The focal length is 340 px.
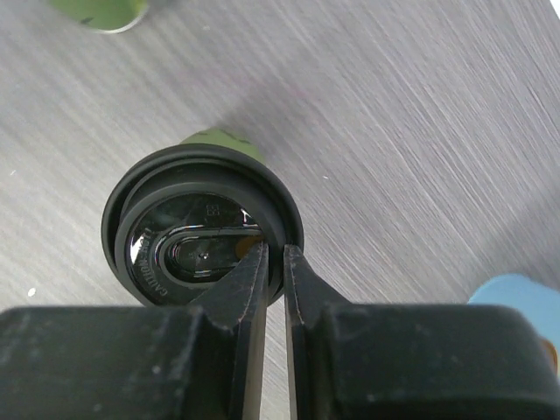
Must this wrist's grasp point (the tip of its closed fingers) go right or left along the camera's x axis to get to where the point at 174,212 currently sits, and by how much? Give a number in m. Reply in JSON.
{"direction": "left", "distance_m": 0.040}

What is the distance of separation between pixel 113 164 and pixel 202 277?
16.8 centimetres

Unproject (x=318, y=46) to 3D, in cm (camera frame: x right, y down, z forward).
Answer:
(3.1, -13.5, 28.4)

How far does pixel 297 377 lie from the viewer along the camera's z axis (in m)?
0.06

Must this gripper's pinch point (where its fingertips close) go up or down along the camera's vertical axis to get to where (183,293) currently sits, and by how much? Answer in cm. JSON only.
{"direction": "down", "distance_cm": 1.9}

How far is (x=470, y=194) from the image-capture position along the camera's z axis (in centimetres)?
33.1

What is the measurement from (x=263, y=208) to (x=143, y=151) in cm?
17.5

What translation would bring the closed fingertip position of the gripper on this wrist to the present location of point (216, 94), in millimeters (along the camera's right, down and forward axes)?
(-49, -110, 126)

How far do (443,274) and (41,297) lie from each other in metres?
0.36

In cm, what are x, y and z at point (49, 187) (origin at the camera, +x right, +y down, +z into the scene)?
(-18.1, -1.7, 26.5)

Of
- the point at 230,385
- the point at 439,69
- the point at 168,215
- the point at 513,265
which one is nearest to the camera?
the point at 230,385

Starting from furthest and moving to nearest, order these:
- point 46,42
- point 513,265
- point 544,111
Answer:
point 513,265 > point 544,111 > point 46,42

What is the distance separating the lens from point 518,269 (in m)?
0.36

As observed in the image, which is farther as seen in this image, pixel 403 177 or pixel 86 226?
pixel 403 177

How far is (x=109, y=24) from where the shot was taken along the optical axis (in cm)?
23.4

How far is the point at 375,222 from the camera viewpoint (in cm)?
31.9

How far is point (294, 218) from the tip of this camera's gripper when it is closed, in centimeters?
1.7

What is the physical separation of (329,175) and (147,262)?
0.639ft

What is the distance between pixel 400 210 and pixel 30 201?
0.31m

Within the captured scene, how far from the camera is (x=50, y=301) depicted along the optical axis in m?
0.28

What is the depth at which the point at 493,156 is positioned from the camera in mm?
329

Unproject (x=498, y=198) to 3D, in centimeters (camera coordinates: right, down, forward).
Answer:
(21.5, -1.1, 33.7)

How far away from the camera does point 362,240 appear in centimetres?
31.9

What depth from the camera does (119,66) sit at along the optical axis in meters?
0.26

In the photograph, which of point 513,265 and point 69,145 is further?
point 513,265

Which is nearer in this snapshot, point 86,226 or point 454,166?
point 86,226

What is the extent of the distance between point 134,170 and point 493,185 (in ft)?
1.09
